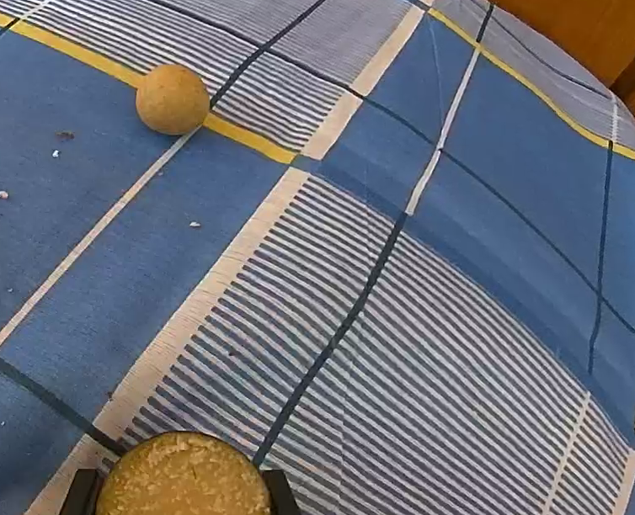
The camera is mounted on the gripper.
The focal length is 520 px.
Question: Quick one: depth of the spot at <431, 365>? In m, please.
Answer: 0.155

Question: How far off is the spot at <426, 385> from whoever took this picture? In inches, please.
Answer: 5.9

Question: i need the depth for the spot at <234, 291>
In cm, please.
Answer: 14.4

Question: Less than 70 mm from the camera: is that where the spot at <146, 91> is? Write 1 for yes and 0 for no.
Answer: 0

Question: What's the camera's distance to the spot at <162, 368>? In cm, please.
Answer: 12.7

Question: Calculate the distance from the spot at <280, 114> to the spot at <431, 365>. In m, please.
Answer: 0.101

